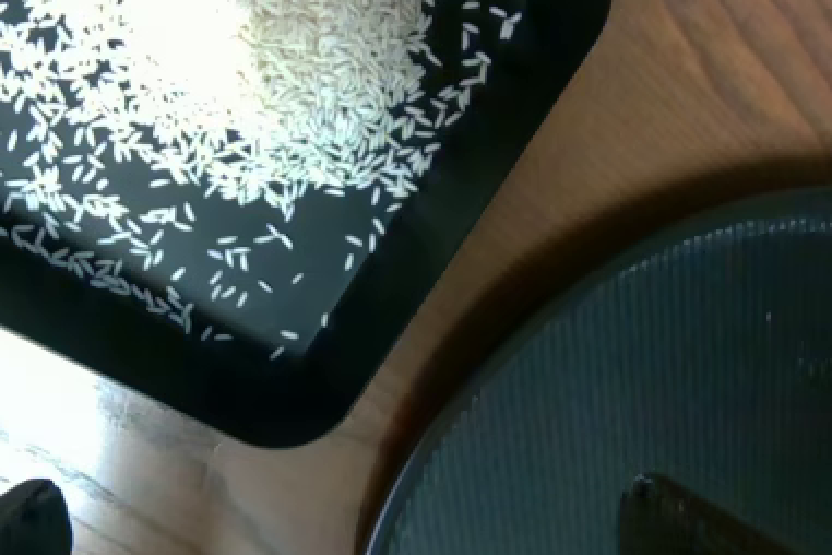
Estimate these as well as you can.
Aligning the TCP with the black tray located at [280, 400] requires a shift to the left.
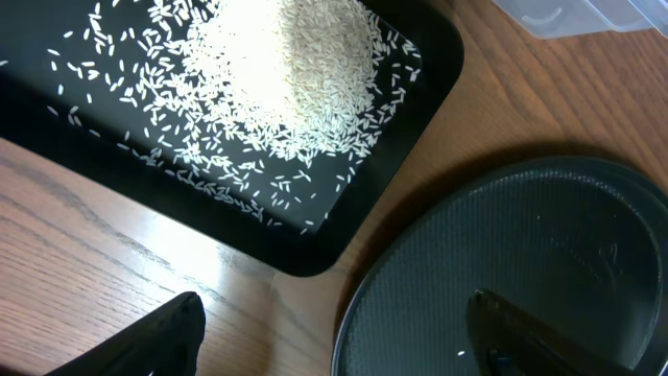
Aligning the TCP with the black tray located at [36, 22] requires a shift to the left.
